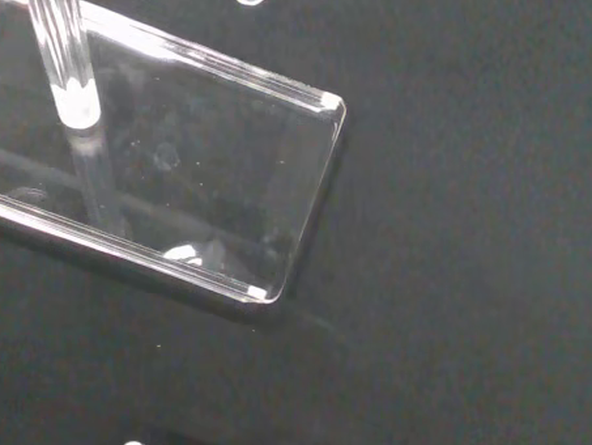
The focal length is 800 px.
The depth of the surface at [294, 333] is 31 cm.
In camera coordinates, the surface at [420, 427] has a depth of 30 cm.
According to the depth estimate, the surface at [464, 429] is 30 cm from the camera.
